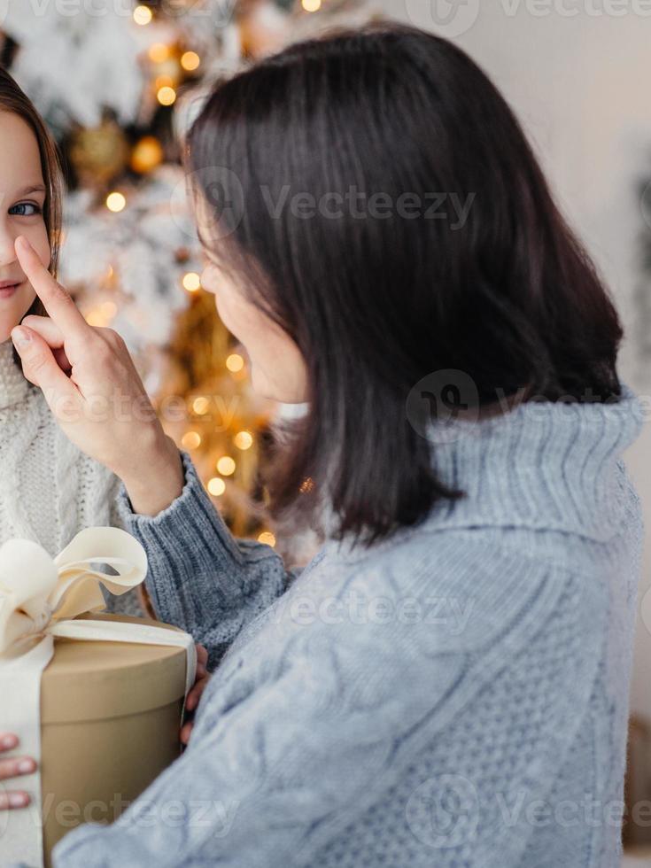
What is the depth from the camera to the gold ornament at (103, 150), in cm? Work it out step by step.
Opposite edges: (103, 119), (103, 189)
True size across the line of sight ≈ 15.8 cm
Apparent size = 189 - 119 = 70 px
Focal length ≈ 1080 px
Depth = focal length · true size / apparent size = 1080 · 15.8 / 70 = 243.8 cm
